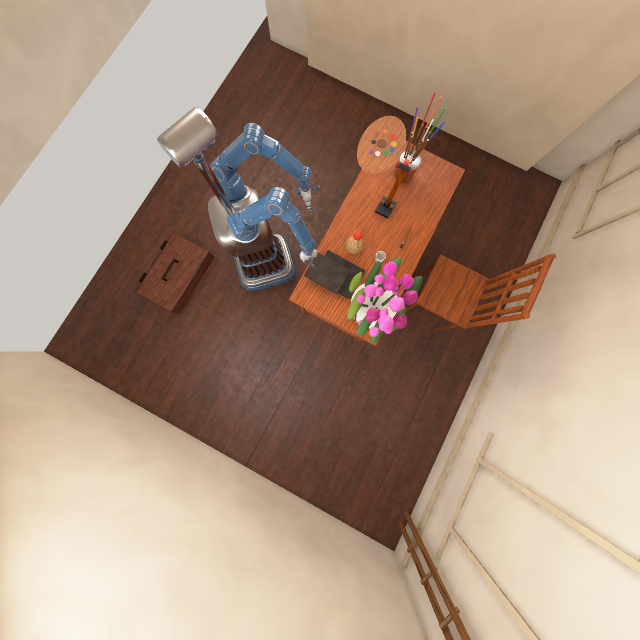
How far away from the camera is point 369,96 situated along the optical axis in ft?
9.330

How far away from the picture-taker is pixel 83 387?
7.388ft

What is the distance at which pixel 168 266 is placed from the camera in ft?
7.739

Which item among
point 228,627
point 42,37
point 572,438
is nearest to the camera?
point 228,627

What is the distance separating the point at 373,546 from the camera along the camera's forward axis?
2220 mm

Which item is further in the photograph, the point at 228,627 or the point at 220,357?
the point at 220,357

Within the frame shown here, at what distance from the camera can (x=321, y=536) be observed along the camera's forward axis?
200.1 centimetres

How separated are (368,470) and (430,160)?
8.676ft

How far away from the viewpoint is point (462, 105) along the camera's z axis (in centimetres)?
244.9

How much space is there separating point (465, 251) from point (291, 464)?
2695 millimetres

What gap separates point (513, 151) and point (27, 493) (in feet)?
14.399

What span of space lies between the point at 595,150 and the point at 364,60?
2.308 meters

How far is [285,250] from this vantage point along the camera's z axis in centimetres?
240.6

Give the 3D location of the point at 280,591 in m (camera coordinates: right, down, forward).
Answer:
(-0.215, 1.477, 1.408)

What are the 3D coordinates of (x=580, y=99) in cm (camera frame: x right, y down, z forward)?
(202.9, -171.7, 201.5)

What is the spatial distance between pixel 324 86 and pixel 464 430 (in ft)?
12.342

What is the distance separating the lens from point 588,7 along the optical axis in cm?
161.9

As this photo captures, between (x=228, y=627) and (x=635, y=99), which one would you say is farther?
(x=635, y=99)

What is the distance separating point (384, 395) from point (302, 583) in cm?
144.8

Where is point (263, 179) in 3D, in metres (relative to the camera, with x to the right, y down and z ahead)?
(-0.592, -1.472, 2.712)

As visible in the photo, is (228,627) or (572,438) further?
(572,438)

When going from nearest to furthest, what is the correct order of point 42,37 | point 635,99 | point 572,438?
point 572,438 < point 635,99 < point 42,37

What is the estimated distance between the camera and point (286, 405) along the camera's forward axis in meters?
2.444
